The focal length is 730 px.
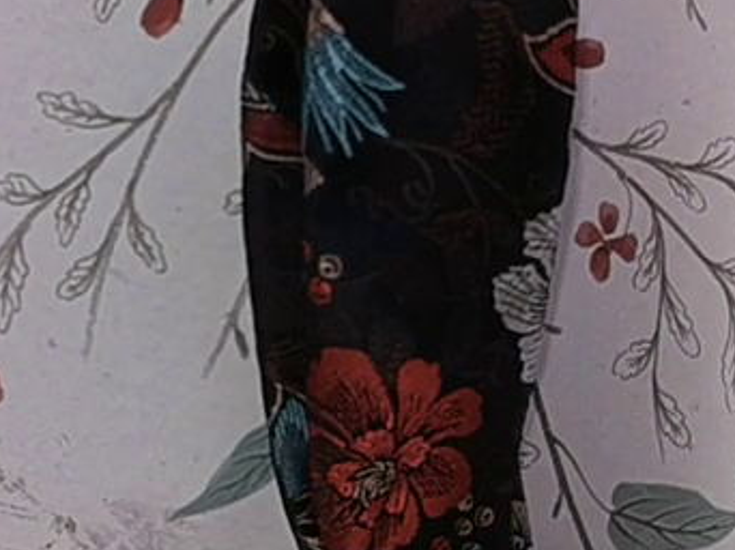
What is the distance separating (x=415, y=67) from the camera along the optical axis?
8.0 cm

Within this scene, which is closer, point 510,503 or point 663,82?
point 510,503

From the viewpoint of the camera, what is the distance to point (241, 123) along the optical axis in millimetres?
104

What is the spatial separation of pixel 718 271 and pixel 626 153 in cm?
2.9

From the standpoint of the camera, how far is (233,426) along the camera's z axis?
0.10 metres

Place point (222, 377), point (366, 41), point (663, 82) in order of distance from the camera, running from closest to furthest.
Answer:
point (366, 41)
point (222, 377)
point (663, 82)

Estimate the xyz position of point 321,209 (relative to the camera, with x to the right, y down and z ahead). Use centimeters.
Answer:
(-0.5, -0.8, 8.4)

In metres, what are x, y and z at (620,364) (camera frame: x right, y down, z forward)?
(0.042, 0.015, 0.117)

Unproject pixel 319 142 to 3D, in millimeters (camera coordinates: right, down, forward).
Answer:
(-5, -15, 82)

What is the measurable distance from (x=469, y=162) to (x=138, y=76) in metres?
0.05

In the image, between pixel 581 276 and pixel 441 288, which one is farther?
pixel 581 276

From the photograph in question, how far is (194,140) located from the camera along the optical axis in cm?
10.2

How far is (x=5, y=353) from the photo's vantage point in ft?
0.30

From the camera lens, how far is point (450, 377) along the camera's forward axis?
8.9cm

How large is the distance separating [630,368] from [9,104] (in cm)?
10.6

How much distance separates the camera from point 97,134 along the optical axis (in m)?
0.10

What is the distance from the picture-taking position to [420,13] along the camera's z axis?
0.258 ft

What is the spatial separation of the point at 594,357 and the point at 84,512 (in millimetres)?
81

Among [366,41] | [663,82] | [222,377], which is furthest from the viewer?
[663,82]

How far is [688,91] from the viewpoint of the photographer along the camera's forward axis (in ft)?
0.41

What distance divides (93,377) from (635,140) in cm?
9.6

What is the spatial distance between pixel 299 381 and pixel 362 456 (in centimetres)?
1.4

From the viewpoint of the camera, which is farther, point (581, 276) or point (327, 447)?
point (581, 276)
